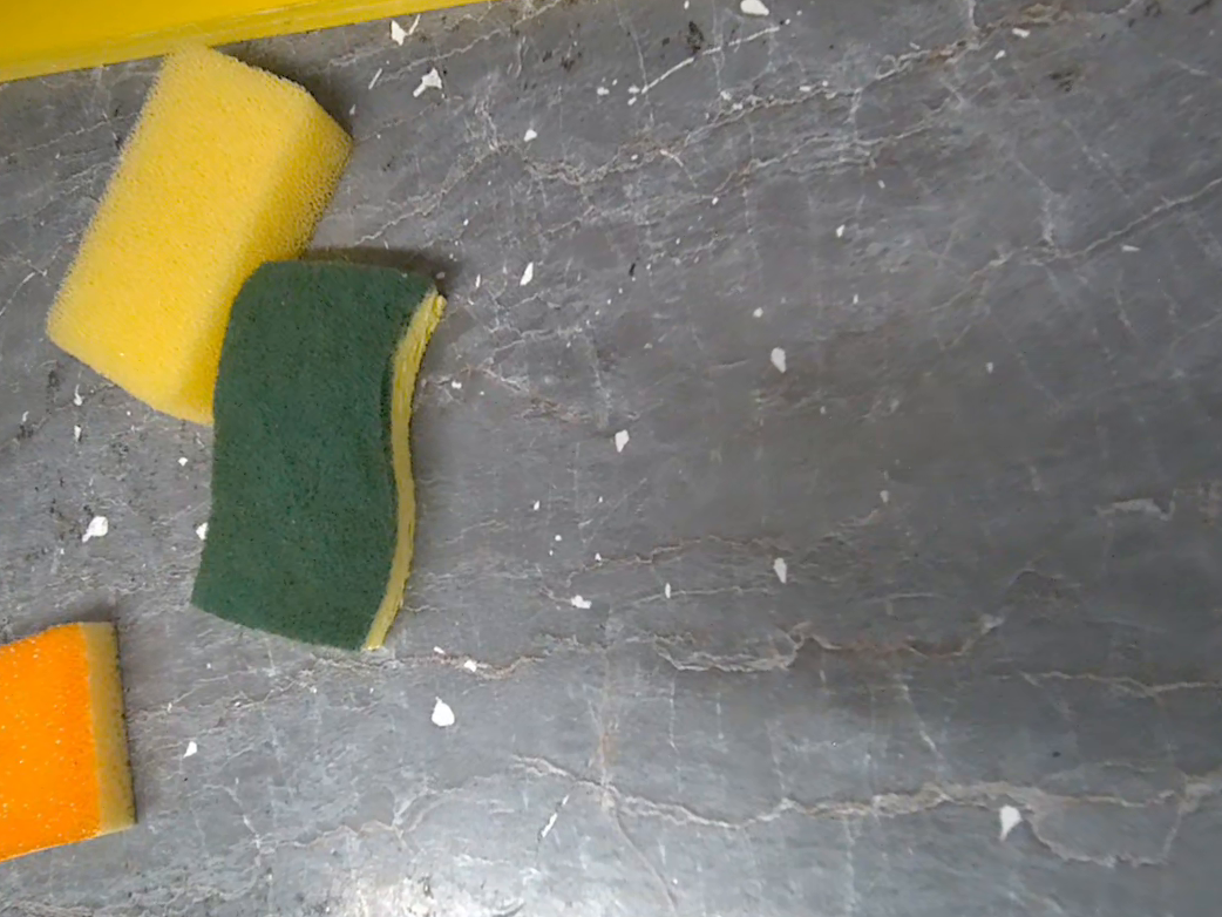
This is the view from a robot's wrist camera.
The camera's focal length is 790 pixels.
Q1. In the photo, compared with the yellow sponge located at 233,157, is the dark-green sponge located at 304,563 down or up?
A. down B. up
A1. A

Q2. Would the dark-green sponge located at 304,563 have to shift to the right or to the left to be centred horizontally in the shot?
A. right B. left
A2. A

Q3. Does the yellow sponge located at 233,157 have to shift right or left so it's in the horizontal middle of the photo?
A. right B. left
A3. A

